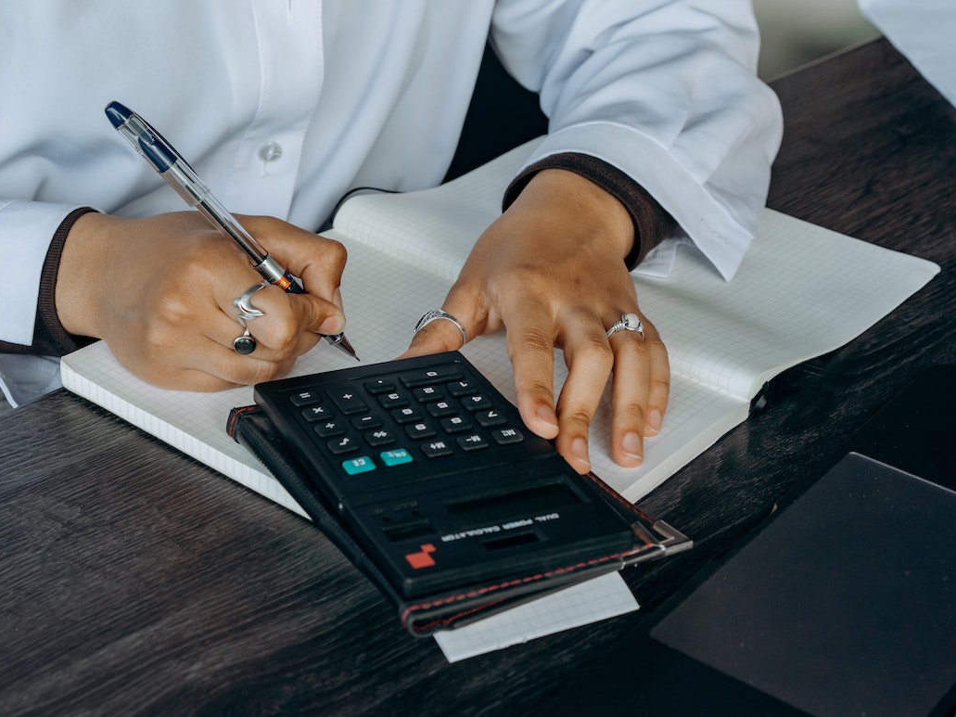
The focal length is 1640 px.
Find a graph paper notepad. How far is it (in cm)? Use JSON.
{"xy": [685, 303], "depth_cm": 71.2}
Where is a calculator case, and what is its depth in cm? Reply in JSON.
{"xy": [454, 591], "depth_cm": 50.8}
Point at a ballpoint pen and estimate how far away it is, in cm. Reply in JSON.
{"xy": [204, 201], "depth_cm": 61.5}
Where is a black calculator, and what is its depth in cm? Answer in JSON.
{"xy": [440, 472], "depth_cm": 54.9}
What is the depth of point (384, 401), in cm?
58.0
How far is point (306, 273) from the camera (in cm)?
63.5
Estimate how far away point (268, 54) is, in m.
0.77
